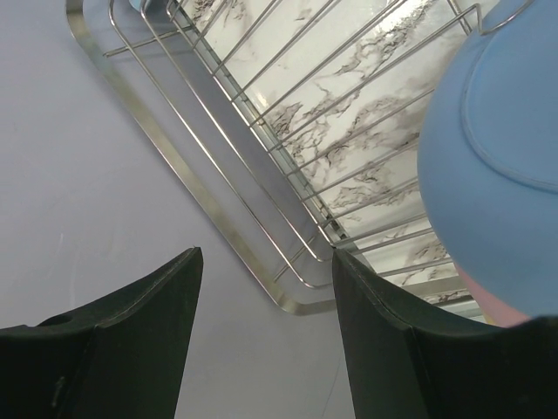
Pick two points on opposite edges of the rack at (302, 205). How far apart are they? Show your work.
Real size ≈ 24.8 cm
Edge pixels: (299, 19), (299, 314)
Size in pixels = 314 - 19 = 295 px
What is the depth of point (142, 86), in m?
0.29
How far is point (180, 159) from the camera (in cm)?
28.9
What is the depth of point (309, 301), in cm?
33.3
